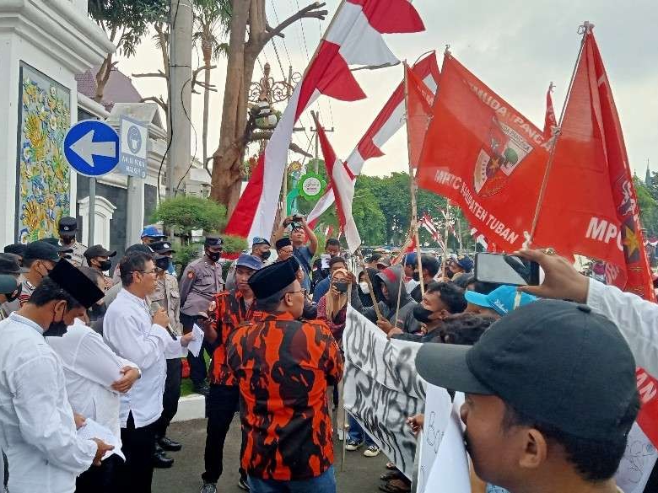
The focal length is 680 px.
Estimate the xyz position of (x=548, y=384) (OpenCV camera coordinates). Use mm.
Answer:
(405, 256, 1282)

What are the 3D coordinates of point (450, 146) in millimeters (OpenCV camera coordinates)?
(900, -743, 5102)

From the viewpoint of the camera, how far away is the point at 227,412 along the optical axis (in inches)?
214

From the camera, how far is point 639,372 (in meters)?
3.09

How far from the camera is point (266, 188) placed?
6040 mm

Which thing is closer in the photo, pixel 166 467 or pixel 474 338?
pixel 474 338

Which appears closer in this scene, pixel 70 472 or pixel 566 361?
pixel 566 361

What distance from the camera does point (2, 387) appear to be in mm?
2996

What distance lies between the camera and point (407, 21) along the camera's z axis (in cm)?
623

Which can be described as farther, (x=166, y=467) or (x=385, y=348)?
(x=166, y=467)

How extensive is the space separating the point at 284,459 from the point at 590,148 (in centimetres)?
227

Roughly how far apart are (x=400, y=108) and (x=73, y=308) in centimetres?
488

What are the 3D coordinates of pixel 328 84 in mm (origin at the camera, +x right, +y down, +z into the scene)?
(-6, -1479, 6248)

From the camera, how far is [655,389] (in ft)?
10.2

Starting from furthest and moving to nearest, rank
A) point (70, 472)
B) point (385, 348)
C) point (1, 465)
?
point (385, 348), point (70, 472), point (1, 465)

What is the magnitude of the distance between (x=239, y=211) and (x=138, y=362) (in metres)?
2.22

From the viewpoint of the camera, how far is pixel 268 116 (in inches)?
582

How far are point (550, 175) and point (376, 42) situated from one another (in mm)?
3024

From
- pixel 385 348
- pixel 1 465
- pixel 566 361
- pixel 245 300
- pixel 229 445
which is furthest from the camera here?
pixel 229 445

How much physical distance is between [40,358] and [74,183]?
5.69 meters

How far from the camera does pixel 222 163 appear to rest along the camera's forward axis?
14889 millimetres

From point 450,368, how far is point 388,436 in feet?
9.43

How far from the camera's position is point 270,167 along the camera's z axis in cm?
604
